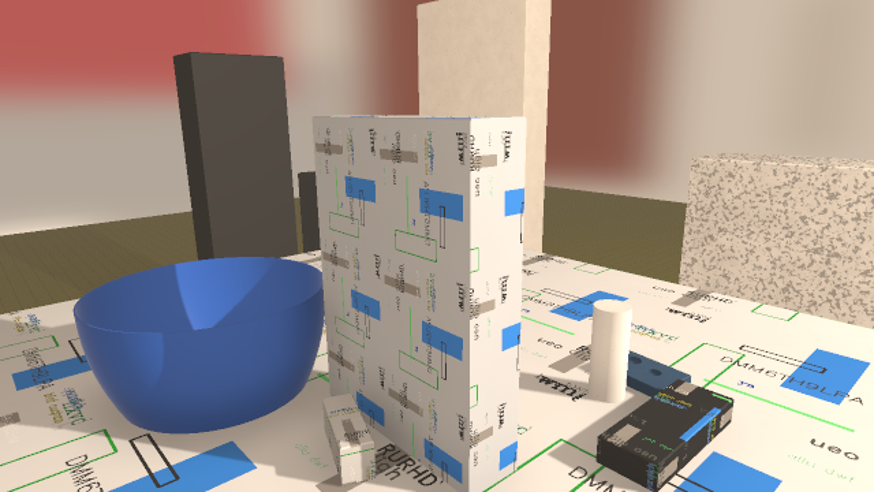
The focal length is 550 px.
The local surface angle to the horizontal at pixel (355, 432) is 0 degrees.
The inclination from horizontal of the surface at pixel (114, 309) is 84 degrees.
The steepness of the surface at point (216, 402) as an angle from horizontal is 73 degrees.
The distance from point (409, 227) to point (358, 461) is 14 cm.
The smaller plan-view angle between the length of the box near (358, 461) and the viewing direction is 21 degrees.
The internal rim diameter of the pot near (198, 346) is 17 cm.
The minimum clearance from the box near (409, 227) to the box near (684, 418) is 5 cm.
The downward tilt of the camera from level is 14 degrees.
